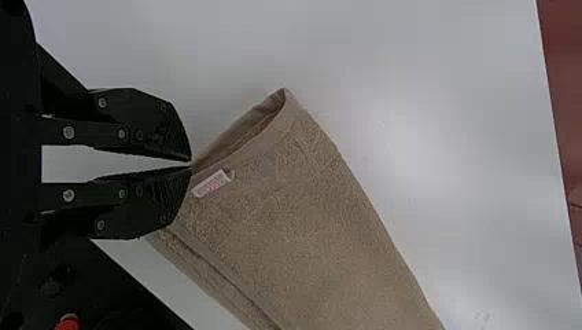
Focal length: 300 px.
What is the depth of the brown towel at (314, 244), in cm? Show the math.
Physical span ≈ 17.3 cm
Opposite edges: (231, 313), (369, 200)
Apparent span = sqrt((369 - 231)^2 + (313 - 200)^2) = 178 px
Depth = focal length * physical span / apparent span = 300 * 17.3 / 178 = 29.2 cm
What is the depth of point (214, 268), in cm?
25.3
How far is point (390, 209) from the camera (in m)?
0.347
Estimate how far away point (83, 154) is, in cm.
20.1
